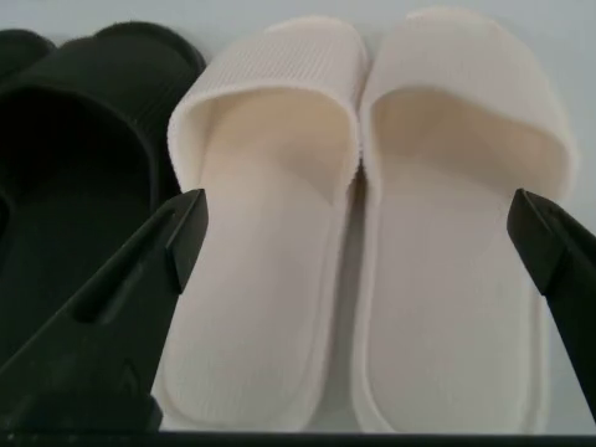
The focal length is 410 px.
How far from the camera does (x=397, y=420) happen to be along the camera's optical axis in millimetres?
183

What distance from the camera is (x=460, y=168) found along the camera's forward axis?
0.222m

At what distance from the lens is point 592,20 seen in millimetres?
224

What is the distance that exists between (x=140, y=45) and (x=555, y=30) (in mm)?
253

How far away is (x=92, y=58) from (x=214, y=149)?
82 millimetres

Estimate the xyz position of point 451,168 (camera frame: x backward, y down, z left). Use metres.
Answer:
(-0.223, -0.031, -0.087)

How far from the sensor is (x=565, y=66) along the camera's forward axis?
0.228 m

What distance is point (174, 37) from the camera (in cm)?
27.5

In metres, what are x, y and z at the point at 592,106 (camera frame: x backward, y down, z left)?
(-0.225, -0.070, -0.175)

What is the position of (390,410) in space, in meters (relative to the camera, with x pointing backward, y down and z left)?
(-0.184, 0.087, -0.043)

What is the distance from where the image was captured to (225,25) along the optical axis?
287 mm

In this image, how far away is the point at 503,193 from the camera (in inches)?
8.52

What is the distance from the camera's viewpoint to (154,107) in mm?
220

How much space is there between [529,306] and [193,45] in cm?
27.0

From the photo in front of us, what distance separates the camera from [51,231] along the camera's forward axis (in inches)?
10.94
